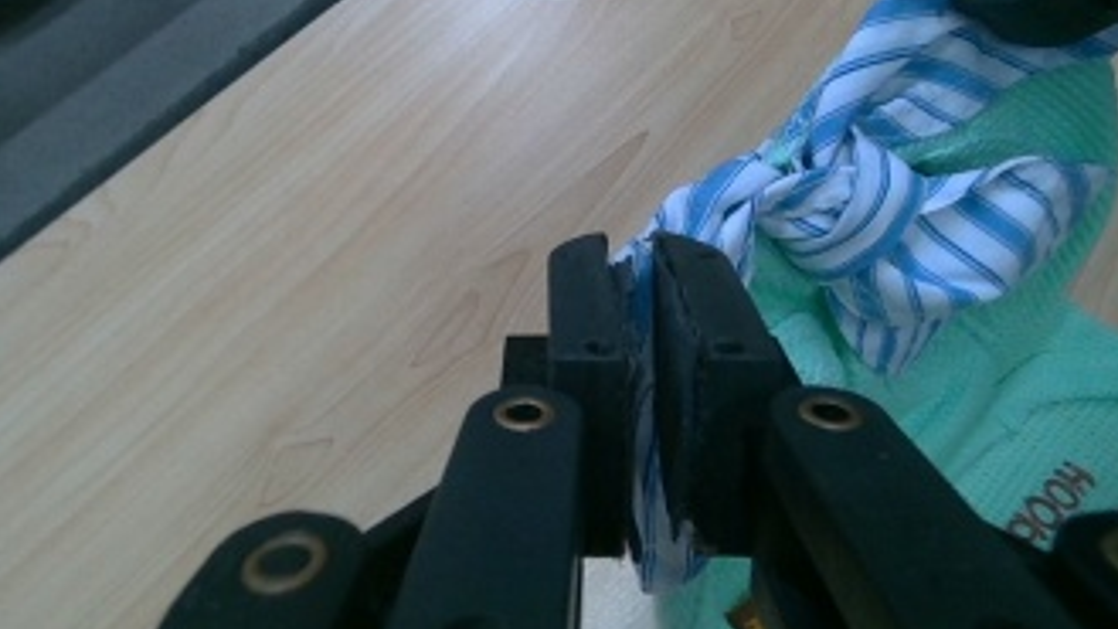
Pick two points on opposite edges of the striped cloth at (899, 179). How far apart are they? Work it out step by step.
Actual size ≈ 4.3 cm
Opposite edges: (813, 90), (1007, 290)
Size in the image = sqrt((1007 - 813)^2 + (290 - 90)^2) = 279 px
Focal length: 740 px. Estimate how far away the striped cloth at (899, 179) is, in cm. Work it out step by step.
Distance from the camera = focal length * actual size / size in the image = 740 * 4.3 / 279 = 11.4 cm
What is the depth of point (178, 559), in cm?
24.9
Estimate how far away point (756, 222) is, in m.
0.102
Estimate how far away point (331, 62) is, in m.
0.360
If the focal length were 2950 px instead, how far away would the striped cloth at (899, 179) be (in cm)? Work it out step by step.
Distance from the camera = focal length * actual size / size in the image = 2950 * 4.3 / 279 = 45.5 cm
